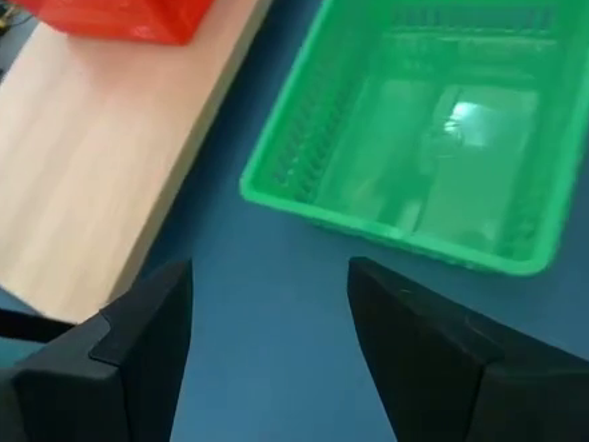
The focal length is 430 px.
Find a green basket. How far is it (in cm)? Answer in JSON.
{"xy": [421, 147], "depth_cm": 22.2}
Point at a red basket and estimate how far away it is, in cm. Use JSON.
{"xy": [134, 0], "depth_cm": 22.3}
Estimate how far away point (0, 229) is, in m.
0.262
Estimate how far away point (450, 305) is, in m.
0.077
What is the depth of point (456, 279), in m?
0.192
